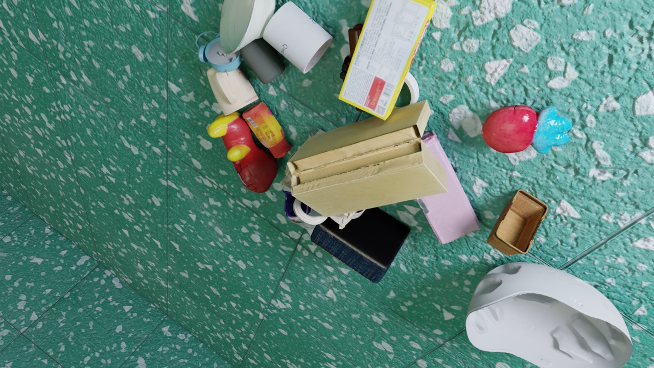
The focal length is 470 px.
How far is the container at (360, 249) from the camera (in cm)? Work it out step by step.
Edges: (316, 225), (386, 271)
Physical size ~ 19.2 cm
Size in pixels = sqrt((386 - 316)**2 + (271 - 225)**2) = 84 px
Distance from the camera = focal length * physical size / size in pixels = 470 * 19.2 / 84 = 107.4 cm
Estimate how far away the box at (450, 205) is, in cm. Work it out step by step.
Edges: (423, 134), (471, 232)
Physical size ~ 21.7 cm
Size in pixels = sqrt((471 - 423)**2 + (232 - 134)**2) = 109 px
Distance from the camera = focal length * physical size / size in pixels = 470 * 21.7 / 109 = 93.6 cm
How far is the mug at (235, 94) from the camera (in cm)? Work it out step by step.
Edges: (213, 68), (234, 111)
Physical size ~ 10.7 cm
Size in pixels = sqrt((234 - 213)**2 + (111 - 68)**2) = 48 px
Distance from the camera = focal length * physical size / size in pixels = 470 * 10.7 / 48 = 104.8 cm
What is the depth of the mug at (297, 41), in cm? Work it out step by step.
Edges: (272, 15), (321, 57)
Physical size ~ 11.9 cm
Size in pixels = sqrt((321 - 272)**2 + (57 - 15)**2) = 65 px
Distance from the camera = focal length * physical size / size in pixels = 470 * 11.9 / 65 = 86.0 cm
